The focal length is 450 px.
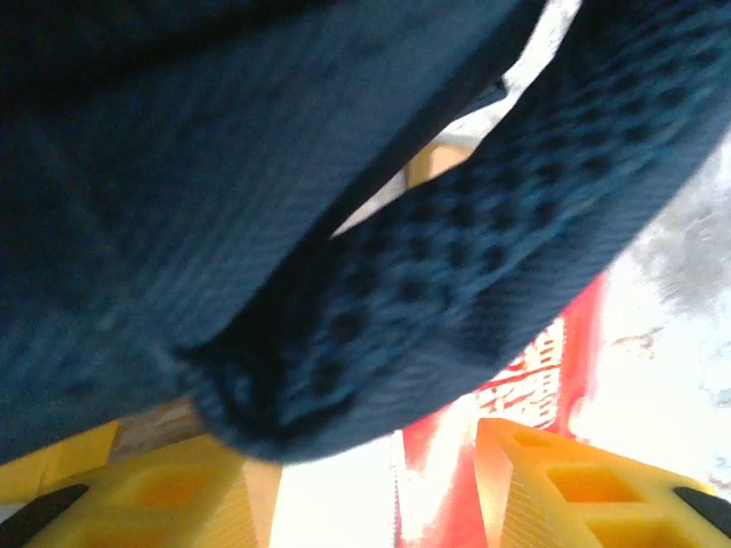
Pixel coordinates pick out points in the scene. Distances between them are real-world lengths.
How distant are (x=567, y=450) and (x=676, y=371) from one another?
0.540ft

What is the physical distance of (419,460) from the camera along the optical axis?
0.394ft

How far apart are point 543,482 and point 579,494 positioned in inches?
0.48

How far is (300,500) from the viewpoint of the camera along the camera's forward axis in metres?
0.103

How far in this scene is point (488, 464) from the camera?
3.31 inches

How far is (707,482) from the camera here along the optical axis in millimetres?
228

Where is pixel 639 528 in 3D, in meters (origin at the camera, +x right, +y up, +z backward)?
(0.035, -0.033, -0.058)

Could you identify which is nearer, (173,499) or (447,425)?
(173,499)

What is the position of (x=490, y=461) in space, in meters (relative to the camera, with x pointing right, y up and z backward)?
(0.022, -0.034, -0.082)

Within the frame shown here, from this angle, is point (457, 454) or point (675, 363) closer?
point (457, 454)

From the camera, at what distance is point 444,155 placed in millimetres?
114

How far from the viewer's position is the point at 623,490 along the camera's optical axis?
65mm

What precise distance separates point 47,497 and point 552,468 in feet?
0.241

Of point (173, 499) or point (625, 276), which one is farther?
point (625, 276)

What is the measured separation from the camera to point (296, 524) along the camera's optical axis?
10.2cm

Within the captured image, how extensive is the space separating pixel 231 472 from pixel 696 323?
22.1 cm

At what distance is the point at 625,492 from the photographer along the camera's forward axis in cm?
6.4
